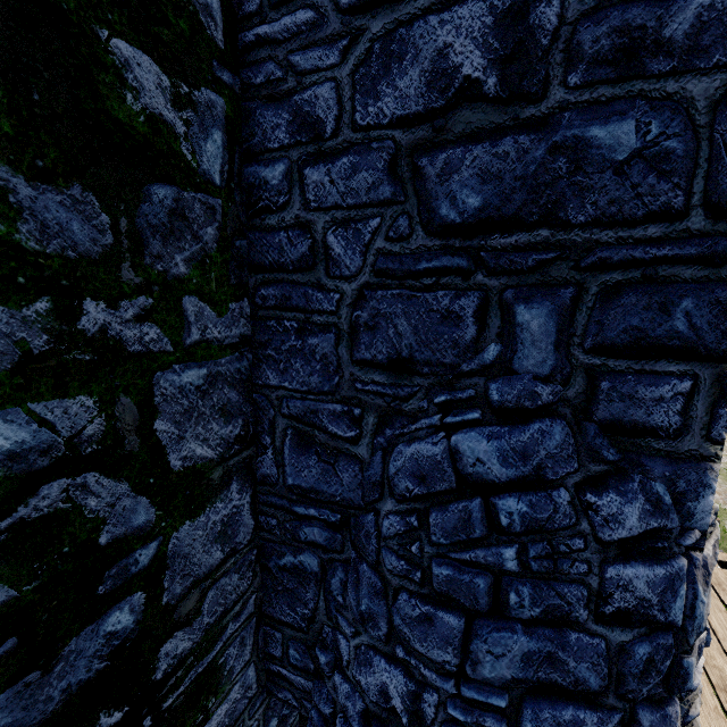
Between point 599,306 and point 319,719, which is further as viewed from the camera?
point 319,719

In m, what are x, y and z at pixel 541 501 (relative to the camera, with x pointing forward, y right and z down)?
(1.92, 0.94, 0.73)

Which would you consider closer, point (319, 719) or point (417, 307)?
point (417, 307)

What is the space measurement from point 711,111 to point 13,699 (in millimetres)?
3983

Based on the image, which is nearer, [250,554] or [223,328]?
[223,328]

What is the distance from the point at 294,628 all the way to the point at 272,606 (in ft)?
0.87

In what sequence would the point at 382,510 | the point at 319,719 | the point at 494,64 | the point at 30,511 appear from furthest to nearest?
1. the point at 319,719
2. the point at 382,510
3. the point at 494,64
4. the point at 30,511

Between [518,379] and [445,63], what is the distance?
177cm

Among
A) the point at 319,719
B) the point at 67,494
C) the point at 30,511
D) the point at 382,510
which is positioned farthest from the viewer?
the point at 319,719

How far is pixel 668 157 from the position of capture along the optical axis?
1.65 meters

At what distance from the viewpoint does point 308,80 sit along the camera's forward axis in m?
2.29

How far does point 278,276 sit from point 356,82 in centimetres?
127

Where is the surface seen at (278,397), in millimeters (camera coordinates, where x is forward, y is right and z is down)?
(2775, -646, 256)

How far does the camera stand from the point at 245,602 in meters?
3.00

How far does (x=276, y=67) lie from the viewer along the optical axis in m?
2.37

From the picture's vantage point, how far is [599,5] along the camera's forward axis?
5.48 ft

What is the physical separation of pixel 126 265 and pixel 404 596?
2498 mm

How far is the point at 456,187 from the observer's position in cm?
204

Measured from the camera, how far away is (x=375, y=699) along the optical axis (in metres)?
2.45

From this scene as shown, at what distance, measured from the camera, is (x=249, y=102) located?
2.49 meters

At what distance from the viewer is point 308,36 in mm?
2250

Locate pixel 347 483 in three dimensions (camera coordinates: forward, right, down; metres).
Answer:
(2.64, -0.12, 0.87)

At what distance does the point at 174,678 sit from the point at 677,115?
13.8ft
